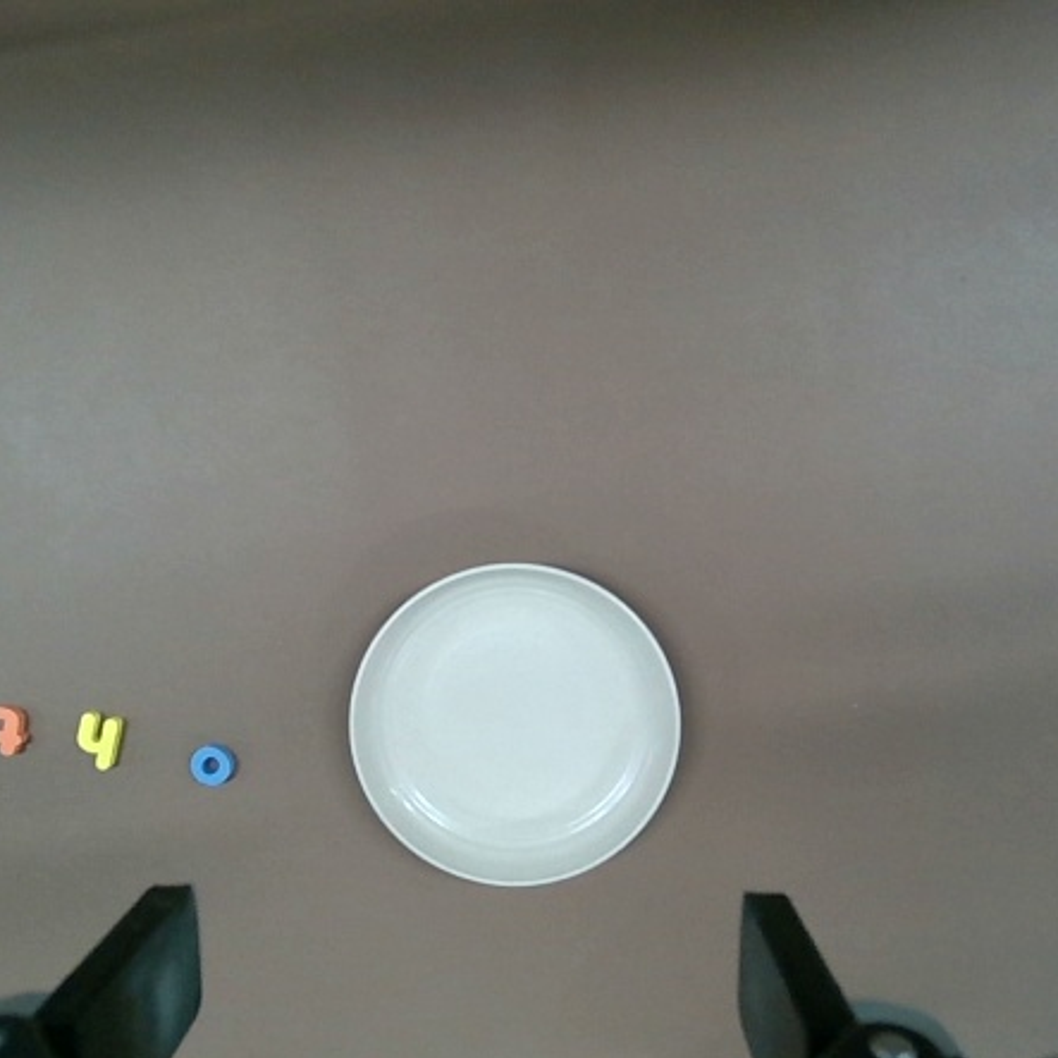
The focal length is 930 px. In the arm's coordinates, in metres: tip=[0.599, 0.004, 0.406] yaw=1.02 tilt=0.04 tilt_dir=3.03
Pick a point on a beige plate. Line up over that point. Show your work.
Beige plate: pixel (514, 724)
Spot straight below the gripper: (526, 623)
Error right in the image ≈ -0.009 m
Error up in the image ≈ -0.064 m
Image right, in the arm's axes = (cos(yaw), sin(yaw)) = (cos(1.02), sin(1.02)) = (0.523, 0.852)
Image up, in the arm's axes = (-sin(yaw), cos(yaw)) = (-0.852, 0.523)
Move = error right · image right + error up · image up = -0.009 · (0.523, 0.852) + (-0.064) · (-0.852, 0.523) = (0.050, -0.041) m
New position = tip + move = (0.599, 0.004) + (0.050, -0.041) = (0.649, -0.037) m
Length of the move = √(0.050² + (-0.041)²) = 0.065 m
Lined up to begin with (within 0.02 m)? 0.065 ≥ 0.02, so no
